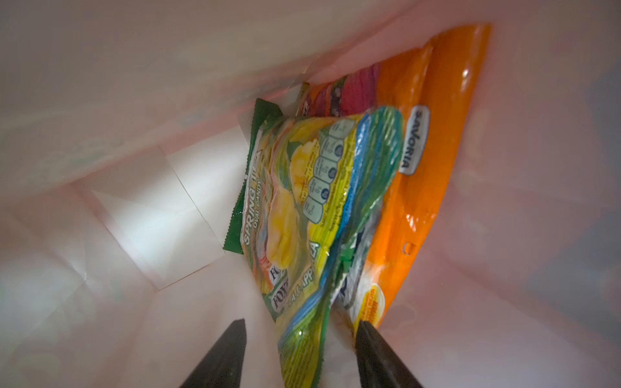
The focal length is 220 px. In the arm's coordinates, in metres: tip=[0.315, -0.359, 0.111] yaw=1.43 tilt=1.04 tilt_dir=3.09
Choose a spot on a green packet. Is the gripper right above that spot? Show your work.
Green packet: pixel (324, 163)
Spot straight below the gripper: (300, 332)
Offset right in the picture ≈ 0.017 m
Offset up in the picture ≈ 0.053 m
Picture right, in the arm's axes = (cos(yaw), sin(yaw)) = (cos(1.43), sin(1.43)) = (0.140, 0.990)
Picture up, in the arm's axes = (-sin(yaw), cos(yaw)) = (-0.990, 0.140)
Move = offset right × picture right + offset up × picture up = 0.017 × (0.140, 0.990) + 0.053 × (-0.990, 0.140) = (-0.050, 0.024) m
Goal = tip + move = (0.315, -0.359) + (-0.050, 0.024) = (0.265, -0.335) m
Length of the move = √((-0.050)² + 0.024²) = 0.055 m
Lined up (within 0.02 m)? 0.055 ≥ 0.02, so no
